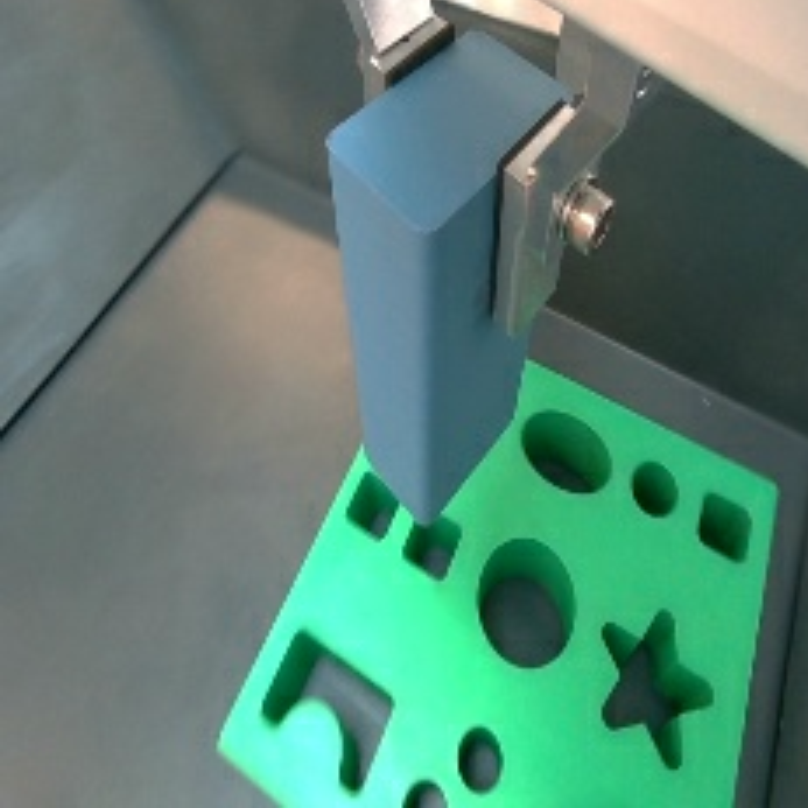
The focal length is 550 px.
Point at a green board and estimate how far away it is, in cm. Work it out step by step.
Location: (578, 624)
Edges: (302, 570), (752, 634)
Size in the image = sqrt((752 - 302)^2 + (634 - 570)^2) = 455 px
True size: about 24.0 cm
Depth = focal length * true size / size in the image = 550 * 24.0 / 455 = 29.0 cm
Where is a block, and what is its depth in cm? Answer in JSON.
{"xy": [414, 173], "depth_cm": 11.4}
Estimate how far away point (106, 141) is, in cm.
46.6
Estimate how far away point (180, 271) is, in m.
0.479
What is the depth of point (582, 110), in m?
0.110
